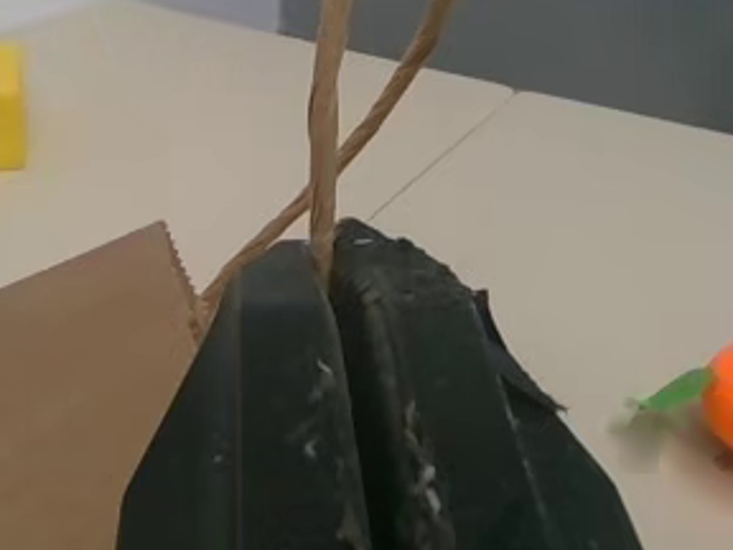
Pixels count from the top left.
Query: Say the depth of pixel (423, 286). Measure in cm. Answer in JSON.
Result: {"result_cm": 8.0}
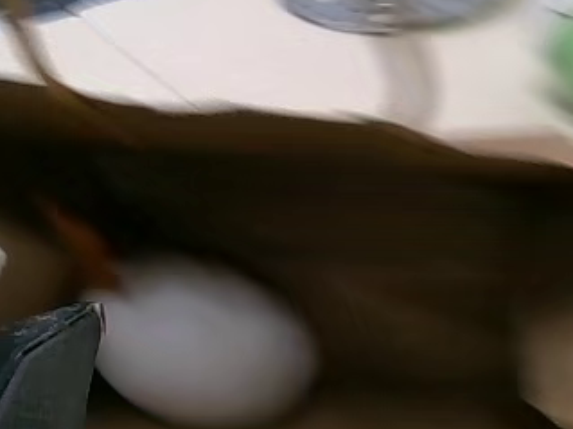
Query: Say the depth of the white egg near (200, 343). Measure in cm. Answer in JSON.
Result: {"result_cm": 23.7}
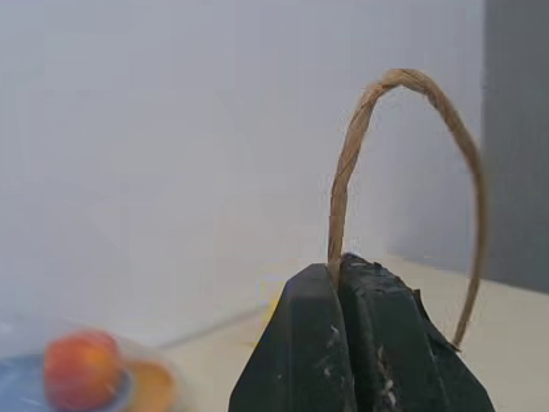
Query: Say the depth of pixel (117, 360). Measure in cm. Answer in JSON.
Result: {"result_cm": 46.3}
